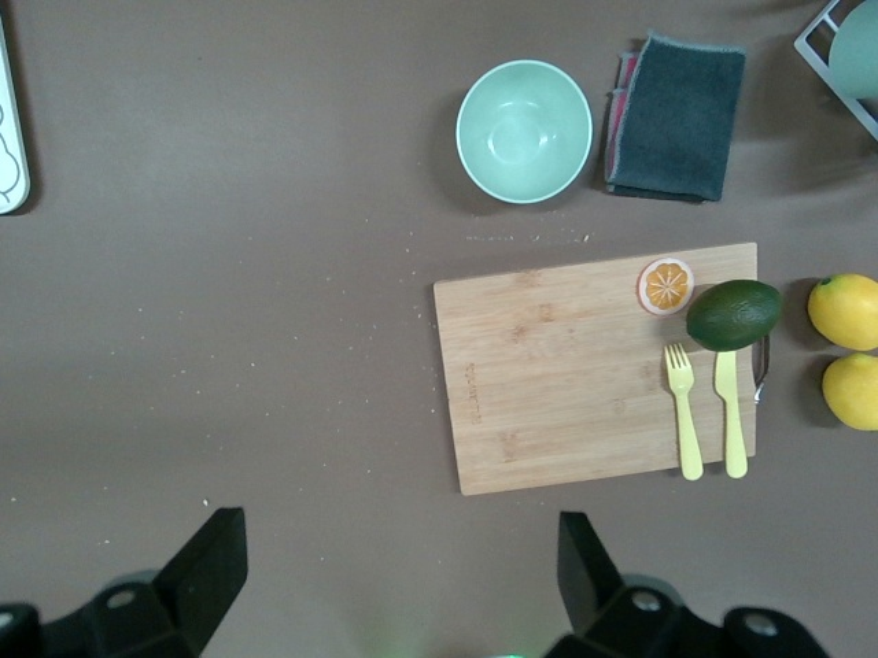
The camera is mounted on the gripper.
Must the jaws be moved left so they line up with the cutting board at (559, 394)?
no
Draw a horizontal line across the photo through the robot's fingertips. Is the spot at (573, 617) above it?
no
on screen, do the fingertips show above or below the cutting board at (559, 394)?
below
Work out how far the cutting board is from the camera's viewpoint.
559 mm
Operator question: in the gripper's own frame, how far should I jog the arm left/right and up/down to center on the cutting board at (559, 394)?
137 mm to the right, 52 mm down
